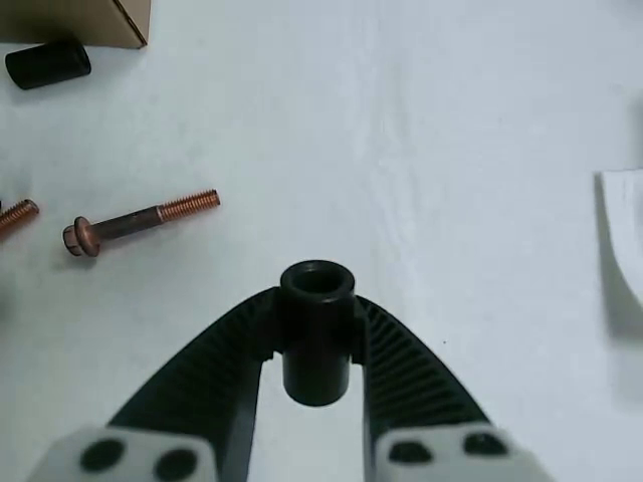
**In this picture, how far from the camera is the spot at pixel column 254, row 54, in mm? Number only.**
240

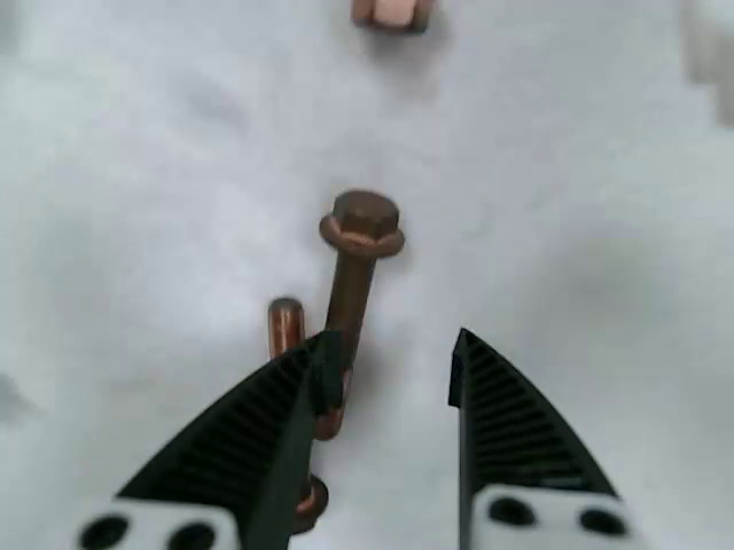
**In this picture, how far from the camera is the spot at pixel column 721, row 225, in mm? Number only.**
137

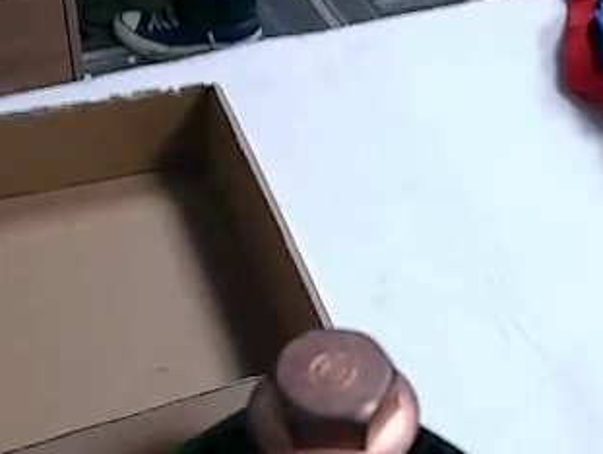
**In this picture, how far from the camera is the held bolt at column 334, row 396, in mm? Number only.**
112

